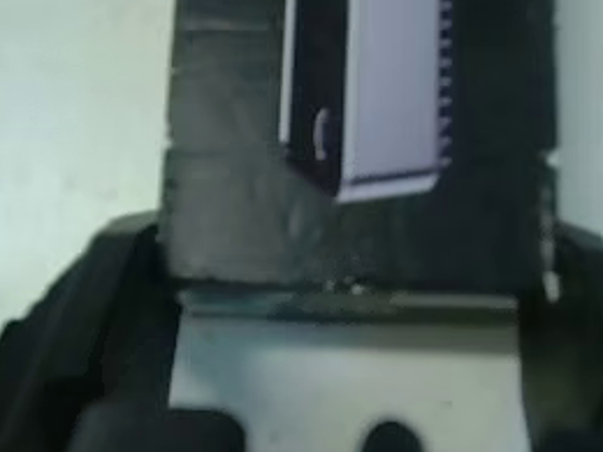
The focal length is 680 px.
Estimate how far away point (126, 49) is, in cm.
12.7
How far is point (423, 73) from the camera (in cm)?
9.8
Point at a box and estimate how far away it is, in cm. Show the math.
Pixel: (360, 133)
Edges: (175, 16), (553, 16)
Apparent size = 553 - 175 = 378 px
Physical size ≈ 5.5 cm
Depth = focal length × physical size / apparent size = 680 × 5.5 / 378 = 9.9 cm
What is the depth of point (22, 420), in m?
0.070
